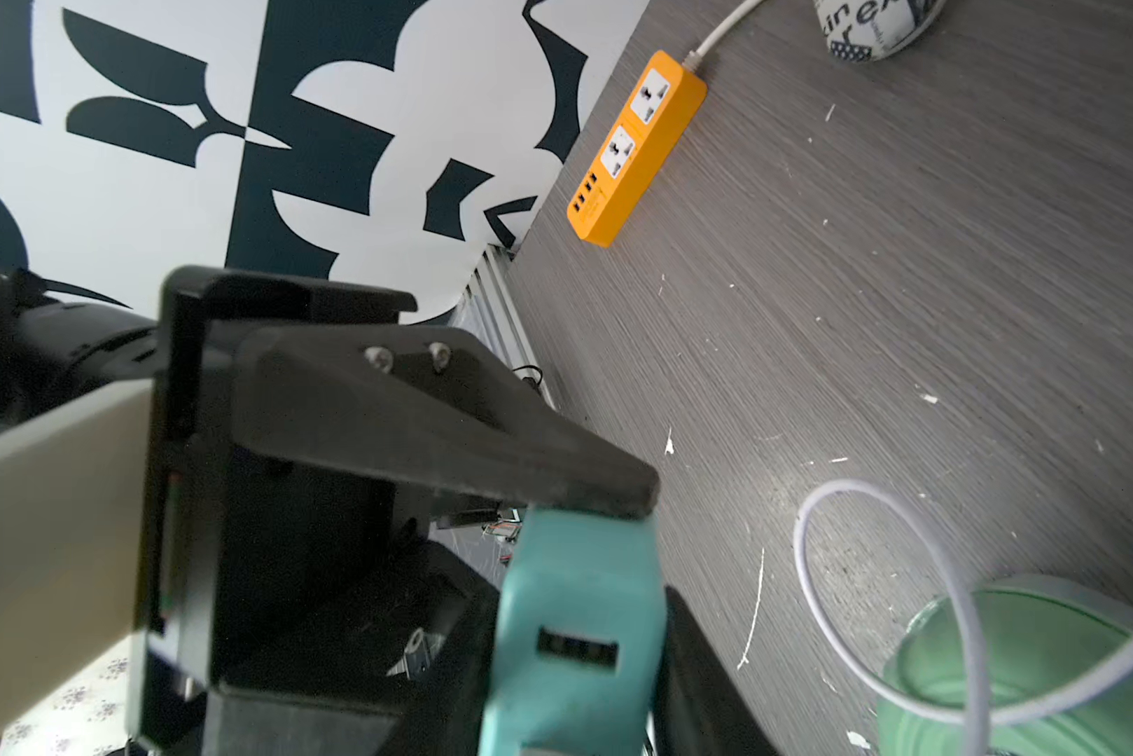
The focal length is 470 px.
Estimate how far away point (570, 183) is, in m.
0.531
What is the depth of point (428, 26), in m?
0.449
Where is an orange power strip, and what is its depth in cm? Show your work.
Position in the image: (662, 106)
Edges: (608, 136), (660, 167)
Span in the image = √((660 − 608)² + (167 − 136)²) = 61 px
True span ≈ 5.4 cm
Distance = focal length × true span / span in the image = 470 × 5.4 / 61 = 41.6 cm
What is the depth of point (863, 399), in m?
0.275
